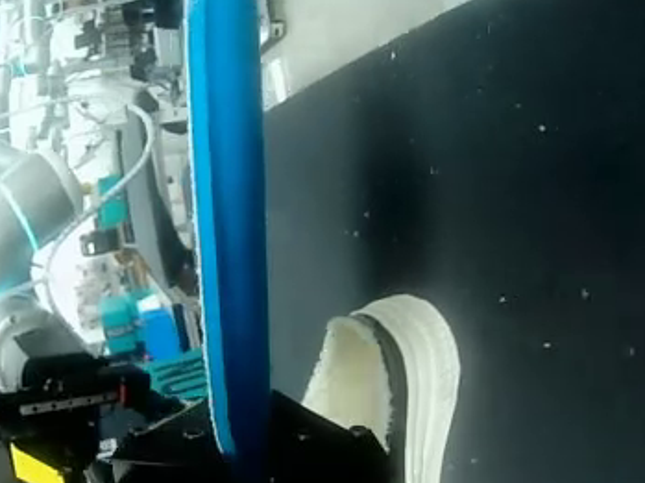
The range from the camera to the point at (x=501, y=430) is 0.18 m.
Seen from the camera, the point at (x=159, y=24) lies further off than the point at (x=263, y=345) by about 1.83 m.
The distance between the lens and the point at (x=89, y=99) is 3.92 m.
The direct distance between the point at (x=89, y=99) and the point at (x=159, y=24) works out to 2.78 m.
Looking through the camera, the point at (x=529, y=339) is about 0.16 m away.
